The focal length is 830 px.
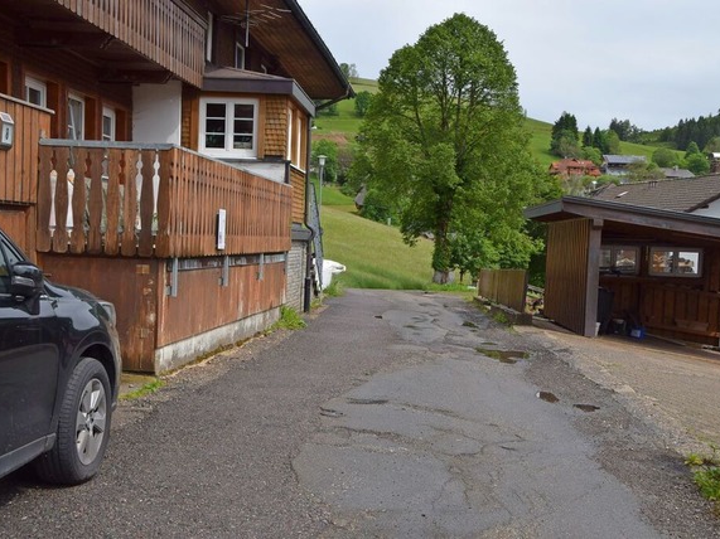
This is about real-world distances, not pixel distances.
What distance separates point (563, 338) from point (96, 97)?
10635 millimetres

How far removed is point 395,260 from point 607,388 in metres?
48.0

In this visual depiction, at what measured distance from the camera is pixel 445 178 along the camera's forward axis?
4267 centimetres

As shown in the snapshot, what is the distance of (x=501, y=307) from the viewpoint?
77.0 feet

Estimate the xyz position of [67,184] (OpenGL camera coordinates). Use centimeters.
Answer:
(-318, 93, -901)

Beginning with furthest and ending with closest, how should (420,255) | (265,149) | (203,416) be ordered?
(420,255), (265,149), (203,416)

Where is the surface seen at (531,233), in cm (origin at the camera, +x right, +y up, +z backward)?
(1306, 274, -6341)

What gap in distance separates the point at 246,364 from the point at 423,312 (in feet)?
41.7

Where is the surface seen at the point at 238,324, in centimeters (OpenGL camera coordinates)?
(-186, -84, -1272)

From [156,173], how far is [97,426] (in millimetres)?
4220

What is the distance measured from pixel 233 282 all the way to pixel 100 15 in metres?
4.23

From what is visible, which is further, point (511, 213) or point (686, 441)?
point (511, 213)

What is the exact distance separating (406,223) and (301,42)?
26873mm

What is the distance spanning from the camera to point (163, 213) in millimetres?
9050

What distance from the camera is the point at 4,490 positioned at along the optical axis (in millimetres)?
5092

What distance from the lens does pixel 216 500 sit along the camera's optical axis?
5.26 meters

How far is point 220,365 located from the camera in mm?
10584

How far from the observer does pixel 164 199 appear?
9.11 m

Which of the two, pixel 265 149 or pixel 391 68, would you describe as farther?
pixel 391 68

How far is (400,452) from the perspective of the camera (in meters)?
6.82

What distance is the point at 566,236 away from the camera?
21.0 metres

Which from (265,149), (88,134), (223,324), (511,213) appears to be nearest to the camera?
(223,324)
